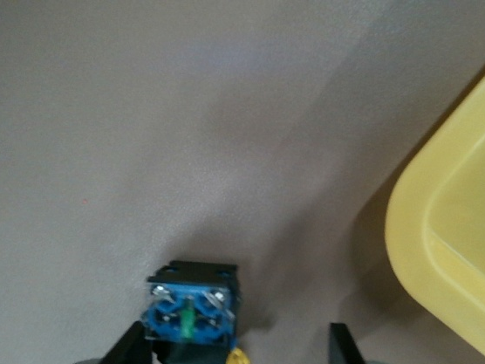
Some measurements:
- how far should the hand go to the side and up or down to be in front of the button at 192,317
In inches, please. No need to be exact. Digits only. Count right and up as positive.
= -1, +1
